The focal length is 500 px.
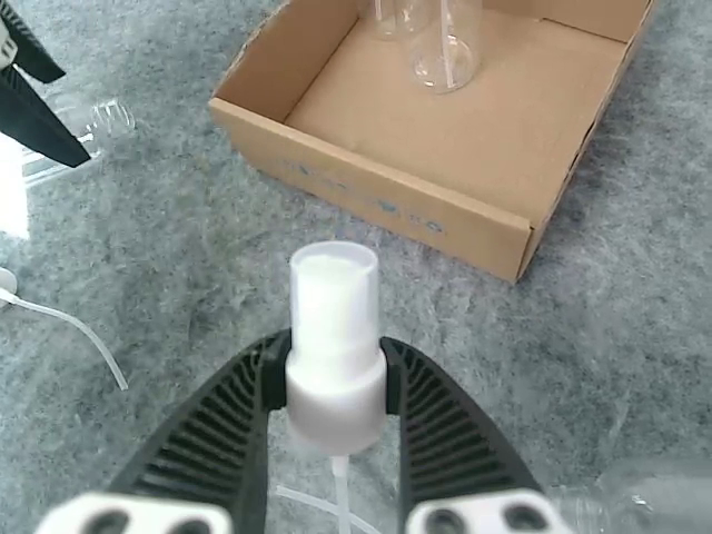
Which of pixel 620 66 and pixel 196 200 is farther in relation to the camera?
pixel 196 200

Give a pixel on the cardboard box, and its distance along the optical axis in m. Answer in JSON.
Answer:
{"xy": [367, 183], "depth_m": 0.222}

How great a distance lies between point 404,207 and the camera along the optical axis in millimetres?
224

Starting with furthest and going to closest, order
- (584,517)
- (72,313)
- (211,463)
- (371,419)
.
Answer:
(72,313) → (584,517) → (371,419) → (211,463)

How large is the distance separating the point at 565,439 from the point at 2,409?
0.27 m

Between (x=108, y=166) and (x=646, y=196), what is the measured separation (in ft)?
1.01

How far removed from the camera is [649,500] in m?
0.19

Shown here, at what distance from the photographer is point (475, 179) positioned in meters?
0.27

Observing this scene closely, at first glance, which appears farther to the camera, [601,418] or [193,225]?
[193,225]

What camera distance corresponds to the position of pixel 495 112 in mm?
281

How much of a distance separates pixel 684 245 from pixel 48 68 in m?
0.35

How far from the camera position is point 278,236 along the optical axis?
273 millimetres

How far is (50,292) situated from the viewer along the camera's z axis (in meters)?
0.28

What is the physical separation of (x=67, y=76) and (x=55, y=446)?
0.865 feet

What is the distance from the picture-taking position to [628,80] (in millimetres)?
278

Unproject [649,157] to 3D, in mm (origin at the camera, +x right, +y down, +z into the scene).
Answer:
(143, -56, 255)

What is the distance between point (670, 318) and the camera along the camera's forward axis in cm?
22.0

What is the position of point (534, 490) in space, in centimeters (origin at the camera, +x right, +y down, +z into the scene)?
(2.7, 3.6, 8.2)
